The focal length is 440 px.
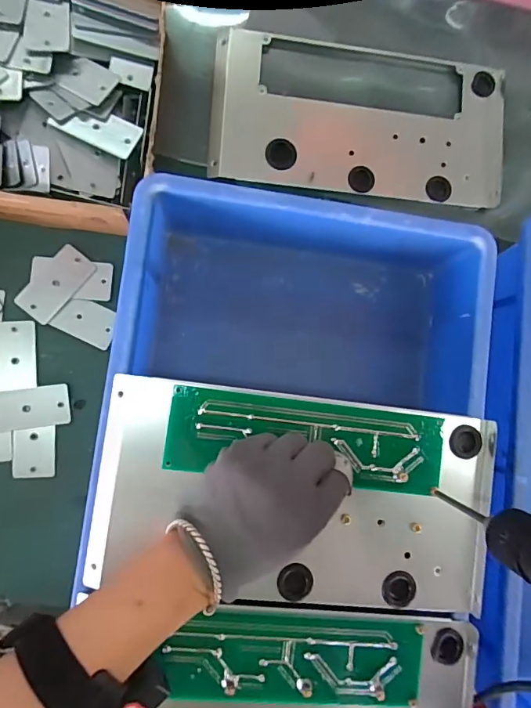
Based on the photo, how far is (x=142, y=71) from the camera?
380 millimetres

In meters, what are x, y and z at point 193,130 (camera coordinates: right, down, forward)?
(-0.069, -0.215, 0.425)

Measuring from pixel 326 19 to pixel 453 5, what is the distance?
5.54 inches

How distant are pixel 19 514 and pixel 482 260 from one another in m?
0.444

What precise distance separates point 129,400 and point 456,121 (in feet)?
1.365

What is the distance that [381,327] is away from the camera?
43.3 cm

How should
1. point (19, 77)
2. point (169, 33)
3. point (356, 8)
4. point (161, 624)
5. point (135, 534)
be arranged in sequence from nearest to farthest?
1. point (161, 624)
2. point (135, 534)
3. point (19, 77)
4. point (169, 33)
5. point (356, 8)

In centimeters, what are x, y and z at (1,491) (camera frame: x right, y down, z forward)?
(-22.6, 11.8, 37.9)

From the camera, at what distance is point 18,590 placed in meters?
0.374

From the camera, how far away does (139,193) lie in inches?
12.94

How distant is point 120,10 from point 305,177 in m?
0.207

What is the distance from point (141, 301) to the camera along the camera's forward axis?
1.099 ft

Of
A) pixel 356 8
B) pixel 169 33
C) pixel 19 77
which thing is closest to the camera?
pixel 19 77

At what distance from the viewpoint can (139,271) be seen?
1.072 feet

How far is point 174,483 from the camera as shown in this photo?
0.309 m

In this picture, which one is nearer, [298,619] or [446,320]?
[298,619]

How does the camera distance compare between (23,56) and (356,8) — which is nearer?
(23,56)

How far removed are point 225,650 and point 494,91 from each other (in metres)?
0.561

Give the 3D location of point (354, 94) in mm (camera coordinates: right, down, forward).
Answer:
(91, -265, 451)

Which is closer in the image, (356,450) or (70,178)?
(356,450)

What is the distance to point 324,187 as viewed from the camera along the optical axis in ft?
1.389

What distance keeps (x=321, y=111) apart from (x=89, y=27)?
0.698 ft

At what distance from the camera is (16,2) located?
0.357 meters
